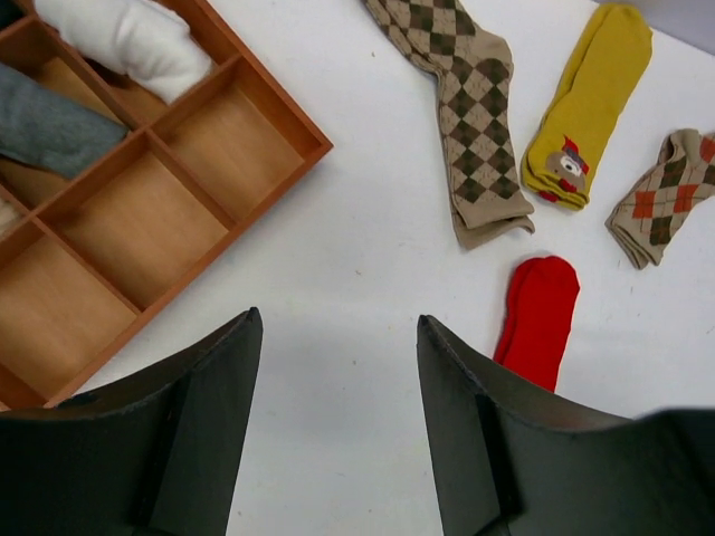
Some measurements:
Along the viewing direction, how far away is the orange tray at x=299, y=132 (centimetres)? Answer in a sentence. In this image, the depth of the orange tray at x=299, y=132 is roughly 32.5 centimetres.
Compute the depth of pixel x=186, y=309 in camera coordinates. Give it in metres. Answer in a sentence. From the lens, pixel x=186, y=309 is about 0.321 metres away.
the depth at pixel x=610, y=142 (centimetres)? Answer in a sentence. The distance between the lens and pixel x=610, y=142 is 49.9 centimetres.
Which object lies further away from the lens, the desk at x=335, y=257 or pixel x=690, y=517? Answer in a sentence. Of the desk at x=335, y=257 and pixel x=690, y=517, the more remote from the camera is the desk at x=335, y=257.
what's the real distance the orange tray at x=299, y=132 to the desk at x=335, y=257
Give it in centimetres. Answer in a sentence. distance from the orange tray at x=299, y=132 to the desk at x=335, y=257 is roughly 10.4 centimetres
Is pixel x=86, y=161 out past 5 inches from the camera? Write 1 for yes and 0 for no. 1
